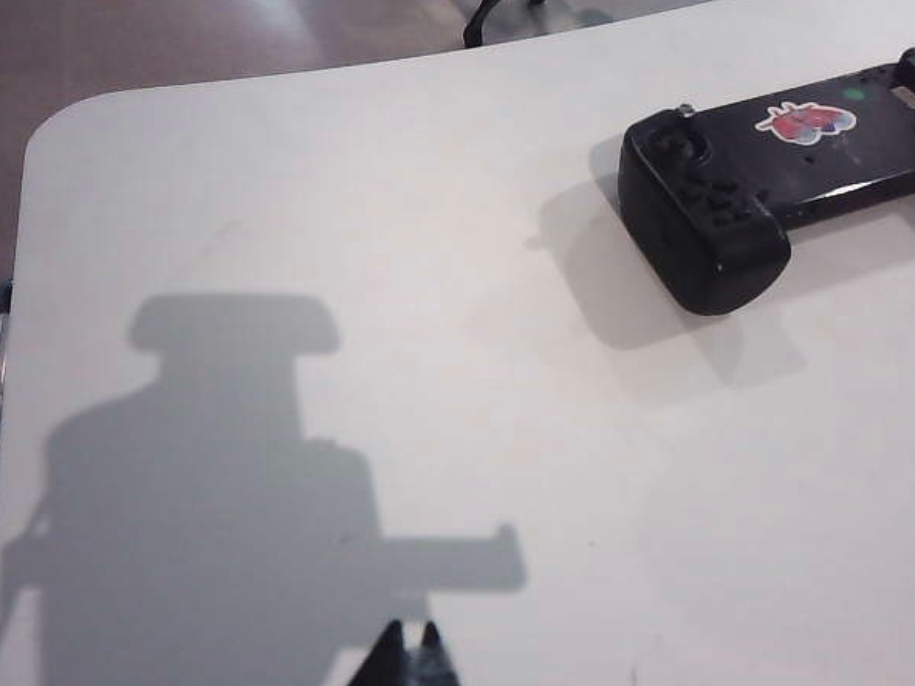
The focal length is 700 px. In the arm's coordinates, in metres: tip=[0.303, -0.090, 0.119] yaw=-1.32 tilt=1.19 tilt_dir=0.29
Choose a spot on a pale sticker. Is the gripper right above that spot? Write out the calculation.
Pale sticker: at (802, 123)
Spot straight below the gripper: below the image
Gap right in the image ≈ 0.162 m
Gap up in the image ≈ 0.294 m
Image right, in the arm's axes = (cos(yaw), sin(yaw)) = (cos(-1.32), sin(-1.32)) = (0.248, -0.969)
Image up, in the arm's axes = (-sin(yaw), cos(yaw)) = (0.969, 0.248)
Move = gap right × image right + gap up × image up = 0.162 × (0.248, -0.969) + 0.294 × (0.969, 0.248) = (0.325, -0.084) m
Target = tip + move = (0.303, -0.090) + (0.325, -0.084) = (0.628, -0.174) m
Length of the move = √(0.325² + (-0.084)²) = 0.336 m
Lined up (within 0.02 m)? 0.336 ≥ 0.02, so no
